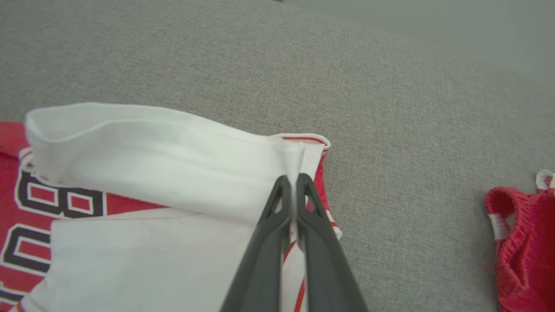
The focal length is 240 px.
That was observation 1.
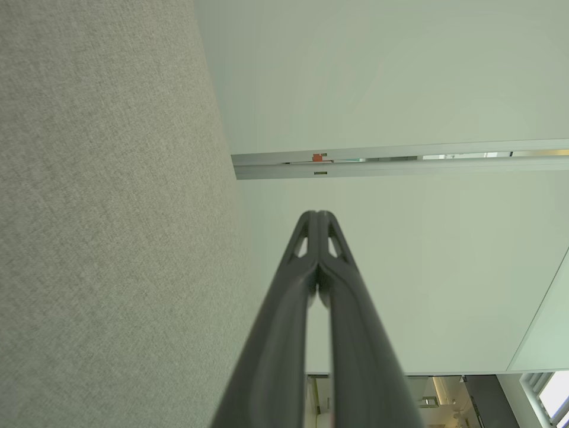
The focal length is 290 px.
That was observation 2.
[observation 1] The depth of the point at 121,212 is 15.1cm.
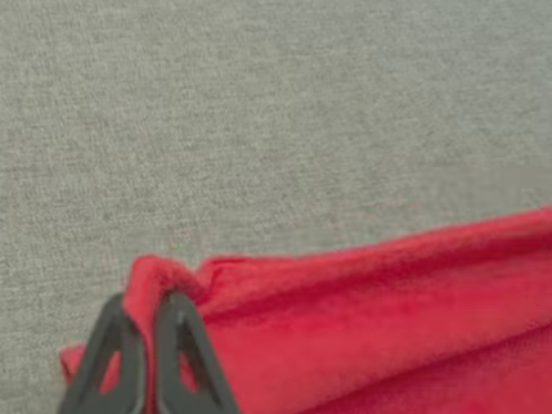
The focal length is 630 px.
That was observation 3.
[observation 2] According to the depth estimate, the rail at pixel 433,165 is 70.9cm from the camera.
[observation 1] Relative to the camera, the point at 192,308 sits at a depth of 13.3cm.
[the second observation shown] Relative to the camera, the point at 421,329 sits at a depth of 107.0cm.
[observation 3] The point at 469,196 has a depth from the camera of 20.3cm.
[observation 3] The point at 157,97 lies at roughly 20.6cm from the camera.
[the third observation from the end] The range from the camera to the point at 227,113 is 19.6cm.
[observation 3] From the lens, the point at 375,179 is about 20.0cm away.
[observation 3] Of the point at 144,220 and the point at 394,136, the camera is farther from the point at 394,136.
